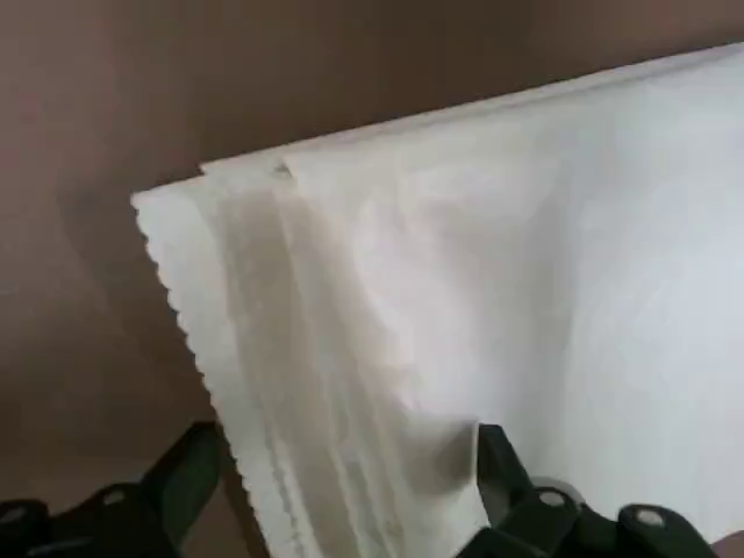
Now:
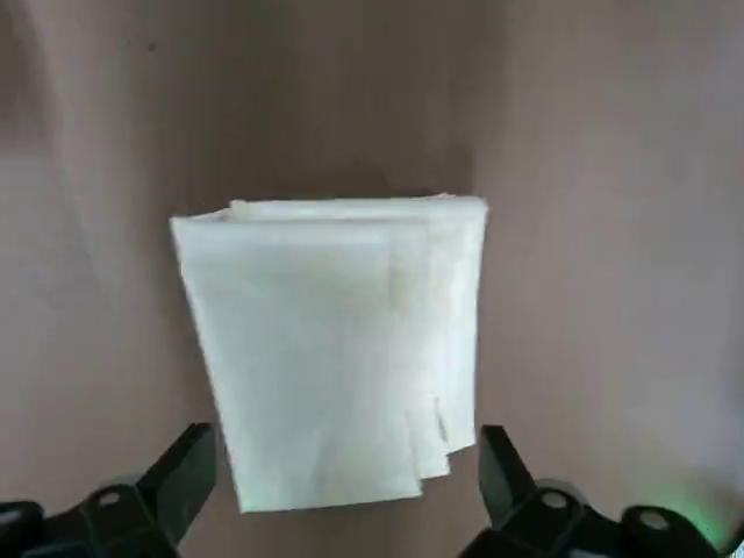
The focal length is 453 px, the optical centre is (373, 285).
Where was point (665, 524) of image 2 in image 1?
on the gripper
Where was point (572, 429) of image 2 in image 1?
out of view
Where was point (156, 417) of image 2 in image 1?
out of view
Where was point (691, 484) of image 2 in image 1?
out of view
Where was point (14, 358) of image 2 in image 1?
out of view
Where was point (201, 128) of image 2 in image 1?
out of view
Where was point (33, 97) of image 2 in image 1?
out of view
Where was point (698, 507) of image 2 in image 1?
out of view
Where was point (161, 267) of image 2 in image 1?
[133, 277]
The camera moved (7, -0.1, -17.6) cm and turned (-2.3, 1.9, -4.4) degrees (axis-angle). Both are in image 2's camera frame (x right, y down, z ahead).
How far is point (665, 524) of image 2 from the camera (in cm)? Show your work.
Same point in image 1: it moves with the camera, so can't triangulate
Depth by eye: about 8.7 cm
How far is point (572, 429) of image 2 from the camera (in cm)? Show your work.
Same point in image 1: out of view, so can't triangulate
Depth by eye: about 48.6 cm
